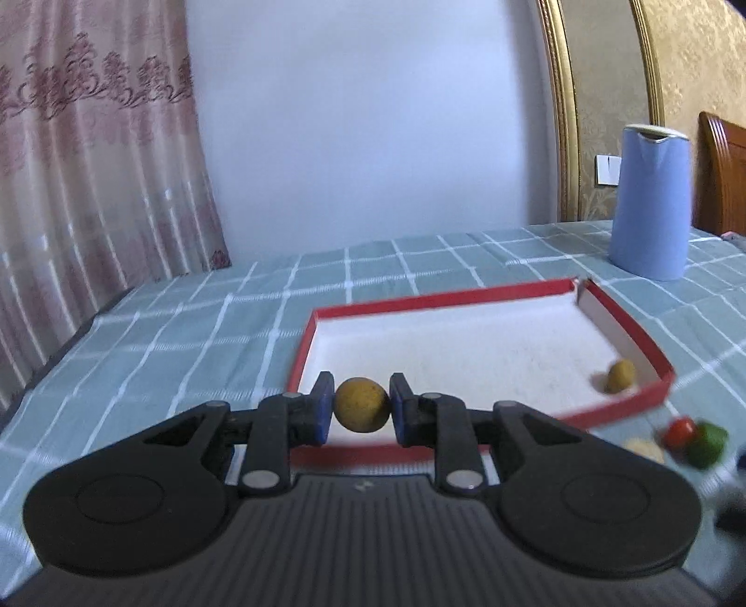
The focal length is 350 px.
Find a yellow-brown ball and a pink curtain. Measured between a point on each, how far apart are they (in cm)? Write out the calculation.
Yellow-brown ball: at (362, 411), depth ≈ 12.3 cm
Pink curtain: at (93, 164), depth ≈ 68.0 cm
Difference across the image ≈ 83.1 cm
Depth difference = 68.0 − 12.3 = 55.7 cm
Straight-line distance = √(difference across the image² + depth difference²) = √(83.1² + 55.7²) = 100.0 cm
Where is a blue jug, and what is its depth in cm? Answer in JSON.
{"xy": [649, 201], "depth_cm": 36.5}
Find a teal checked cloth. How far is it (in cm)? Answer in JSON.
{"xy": [187, 346], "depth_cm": 39.1}
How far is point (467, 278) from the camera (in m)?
0.47
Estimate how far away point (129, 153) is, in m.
0.85
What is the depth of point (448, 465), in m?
0.07
